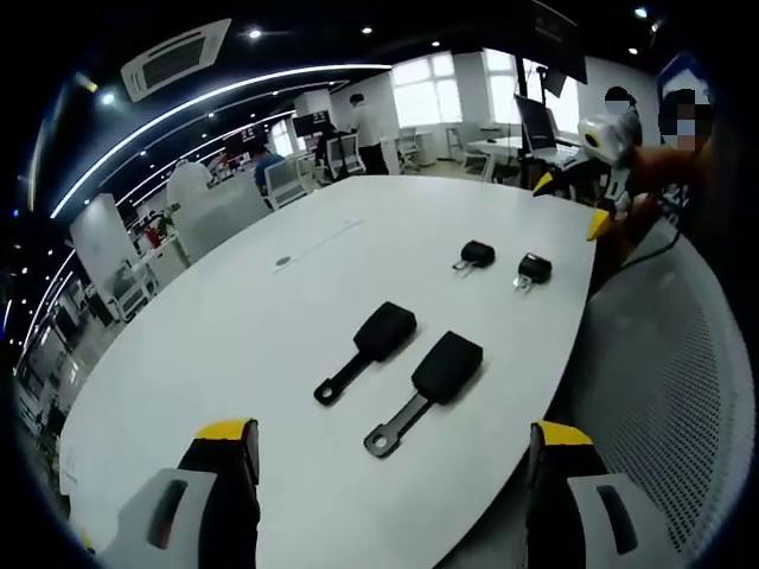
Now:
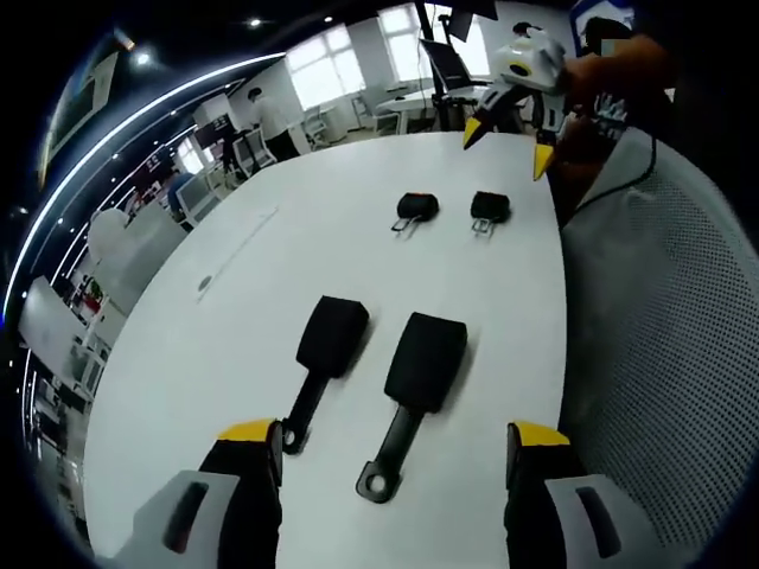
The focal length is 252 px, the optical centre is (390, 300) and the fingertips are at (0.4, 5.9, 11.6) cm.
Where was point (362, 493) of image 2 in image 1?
[367, 446]
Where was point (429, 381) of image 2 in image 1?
[444, 381]
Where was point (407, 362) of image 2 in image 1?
[433, 363]
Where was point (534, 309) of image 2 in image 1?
[541, 355]
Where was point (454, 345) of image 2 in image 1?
[471, 362]
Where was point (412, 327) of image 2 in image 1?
[444, 340]
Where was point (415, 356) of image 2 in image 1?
[440, 360]
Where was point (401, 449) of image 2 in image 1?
[407, 423]
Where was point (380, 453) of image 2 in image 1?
[391, 421]
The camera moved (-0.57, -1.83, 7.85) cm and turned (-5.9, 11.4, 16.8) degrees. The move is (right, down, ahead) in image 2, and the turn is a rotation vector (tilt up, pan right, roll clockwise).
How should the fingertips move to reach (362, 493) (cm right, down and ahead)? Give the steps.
Match in image 1: (367, 446)
Lens distortion: too large to triangulate
Depth ≈ 15.1 cm
Right of the camera ≈ -2.2 cm
Down from the camera ≈ 14.9 cm
From the fingertips = (right, down, depth) - fingertips = (-2.2, 14.9, 15.1) - (0.4, 5.9, 11.6) = (-2.6, 9.0, 3.5) cm
If I closed now, would that point be between the fingertips? no
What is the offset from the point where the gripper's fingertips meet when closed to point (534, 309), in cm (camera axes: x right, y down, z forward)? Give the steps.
Match in image 1: (541, 355)
Lens distortion: too large to triangulate
Depth ≈ 21.8 cm
Right of the camera ≈ 14.1 cm
Down from the camera ≈ 0.9 cm
From the fingertips = (right, down, depth) - fingertips = (14.1, 0.9, 21.8) - (0.4, 5.9, 11.6) = (13.7, -5.0, 10.2) cm
If I closed now, would that point be between the fingertips? no
